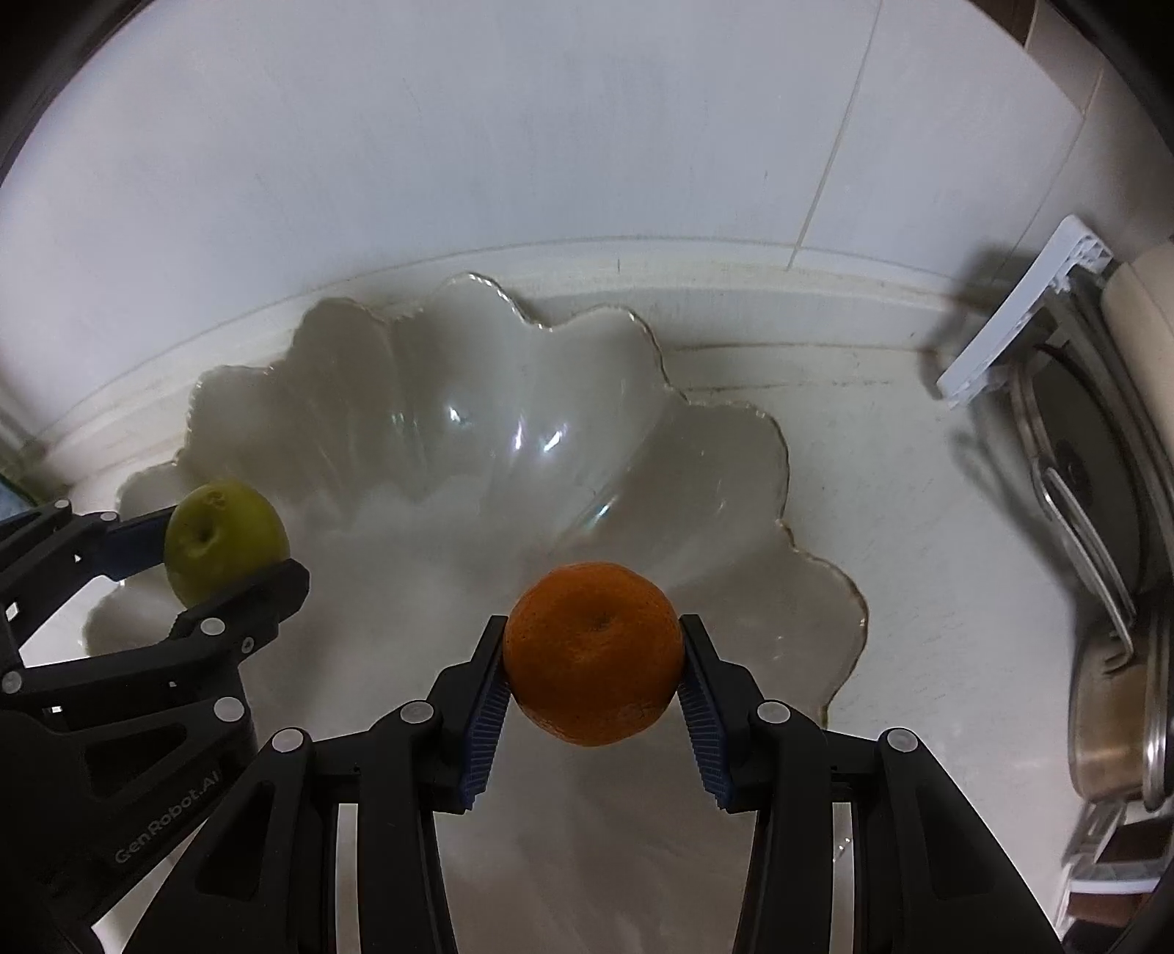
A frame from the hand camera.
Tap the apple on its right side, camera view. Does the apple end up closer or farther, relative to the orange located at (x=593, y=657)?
Farther
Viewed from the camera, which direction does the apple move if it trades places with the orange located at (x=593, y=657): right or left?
Right
